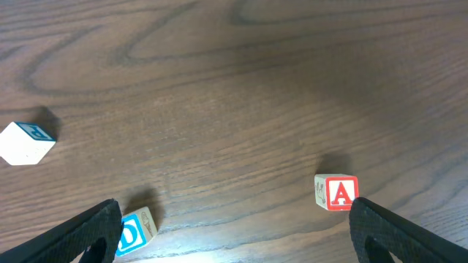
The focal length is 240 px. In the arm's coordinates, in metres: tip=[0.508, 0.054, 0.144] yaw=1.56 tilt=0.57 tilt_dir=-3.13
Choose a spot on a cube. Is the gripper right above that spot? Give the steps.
Cube: at (140, 231)
Where the gripper would land: (233, 185)
Error right in the picture ≈ -0.083 m
Error up in the picture ≈ -0.039 m
Picture right, in the arm's axes = (cos(yaw), sin(yaw)) = (cos(1.56), sin(1.56)) = (0.011, 1.000)
Picture up, in the arm's axes = (-sin(yaw), cos(yaw)) = (-1.000, 0.011)
Move = error right × picture right + error up × picture up = -0.083 × (0.011, 1.000) + (-0.039) × (-1.000, 0.011) = (0.038, -0.083) m
Goal = tip + move = (0.508, 0.054) + (0.038, -0.083) = (0.546, -0.029) m
Length of the move = √(0.038² + (-0.083)²) = 0.091 m
Lined up (within 0.02 m)? 0.091 ≥ 0.02, so no
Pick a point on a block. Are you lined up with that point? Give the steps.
Block: at (337, 188)
Where the gripper would land: (233, 185)
Error right in the picture ≈ 0.094 m
Error up in the picture ≈ 0.000 m
Picture right, in the arm's axes = (cos(yaw), sin(yaw)) = (cos(1.56), sin(1.56)) = (0.011, 1.000)
Picture up, in the arm's axes = (-sin(yaw), cos(yaw)) = (-1.000, 0.011)
Move = error right × picture right + error up × picture up = 0.094 × (0.011, 1.000) + 0.000 × (-1.000, 0.011) = (0.001, 0.094) m
Goal = tip + move = (0.508, 0.054) + (0.001, 0.094) = (0.509, 0.148) m
Length of the move = √(0.001² + 0.094²) = 0.094 m
Lined up (within 0.02 m)? 0.094 ≥ 0.02, so no
